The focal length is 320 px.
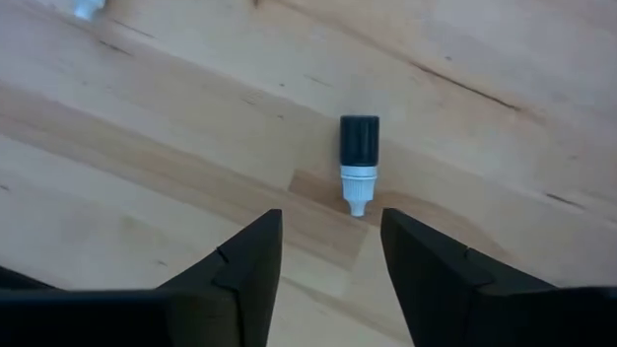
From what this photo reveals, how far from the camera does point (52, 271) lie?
0.180 m

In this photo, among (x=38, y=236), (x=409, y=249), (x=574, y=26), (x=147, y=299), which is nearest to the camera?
(x=147, y=299)

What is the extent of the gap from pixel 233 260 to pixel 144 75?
138 mm

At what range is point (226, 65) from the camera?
16.4cm

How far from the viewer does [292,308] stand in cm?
17.8

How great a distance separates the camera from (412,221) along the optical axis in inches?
3.68

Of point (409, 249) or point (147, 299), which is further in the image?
point (409, 249)

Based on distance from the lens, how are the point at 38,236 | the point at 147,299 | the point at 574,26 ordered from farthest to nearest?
the point at 38,236, the point at 574,26, the point at 147,299

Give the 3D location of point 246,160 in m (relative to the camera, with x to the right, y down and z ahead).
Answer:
(-0.032, -0.007, 0.169)

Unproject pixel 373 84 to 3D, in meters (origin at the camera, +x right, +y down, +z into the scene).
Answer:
(0.033, -0.045, 0.163)

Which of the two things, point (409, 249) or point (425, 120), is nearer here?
point (409, 249)

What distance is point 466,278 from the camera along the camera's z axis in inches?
2.43

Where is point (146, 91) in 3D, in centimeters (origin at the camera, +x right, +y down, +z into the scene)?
(-8.5, -4.3, 16.7)

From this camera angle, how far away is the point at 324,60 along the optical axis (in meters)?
0.162

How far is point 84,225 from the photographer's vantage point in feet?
0.577

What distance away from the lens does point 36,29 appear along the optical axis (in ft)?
0.539

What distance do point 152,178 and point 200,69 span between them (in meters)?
0.064

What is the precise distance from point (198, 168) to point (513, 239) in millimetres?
172

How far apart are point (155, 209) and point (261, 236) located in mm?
116

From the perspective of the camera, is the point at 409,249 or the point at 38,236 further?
the point at 38,236

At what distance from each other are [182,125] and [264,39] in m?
0.061

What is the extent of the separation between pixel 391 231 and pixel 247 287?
5.0cm

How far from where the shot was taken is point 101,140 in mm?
170
